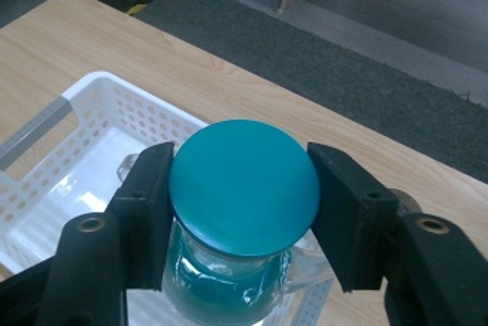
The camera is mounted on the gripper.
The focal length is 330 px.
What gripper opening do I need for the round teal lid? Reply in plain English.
0.038 m wide.
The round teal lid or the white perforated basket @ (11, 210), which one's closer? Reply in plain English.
Going with the round teal lid.
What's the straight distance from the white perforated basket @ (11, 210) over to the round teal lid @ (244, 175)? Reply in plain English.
Around 0.278 m, point to point.
